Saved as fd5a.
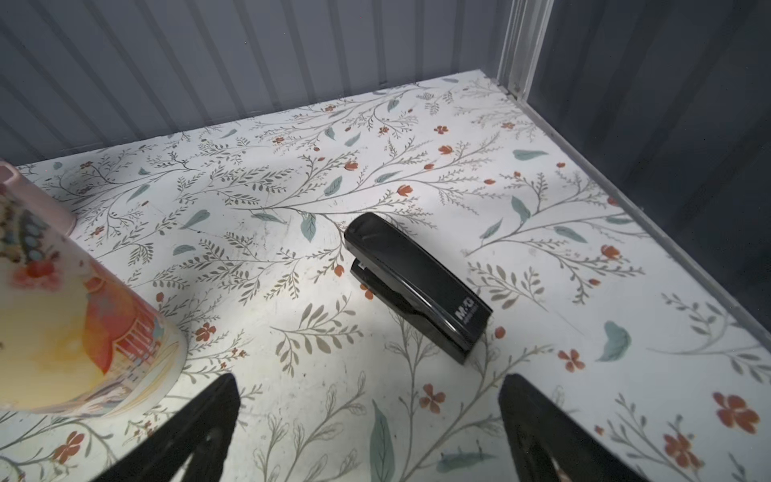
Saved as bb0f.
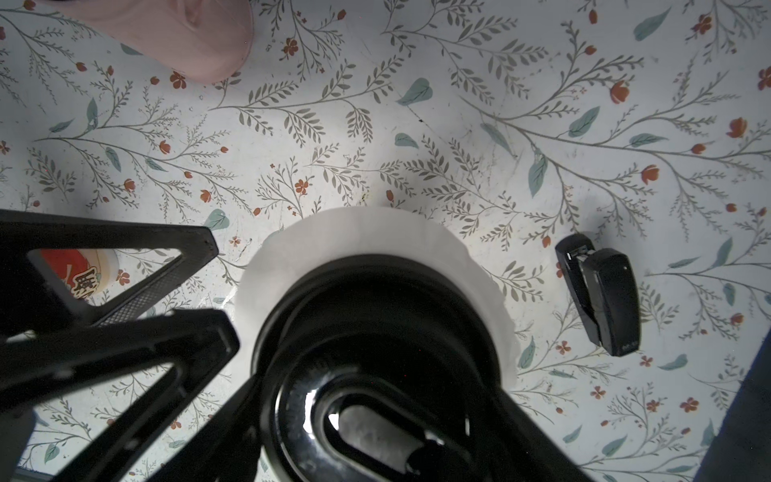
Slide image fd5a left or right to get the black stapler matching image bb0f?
right
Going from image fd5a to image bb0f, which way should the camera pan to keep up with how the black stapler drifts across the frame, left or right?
right
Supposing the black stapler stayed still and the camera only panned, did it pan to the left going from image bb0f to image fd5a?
no
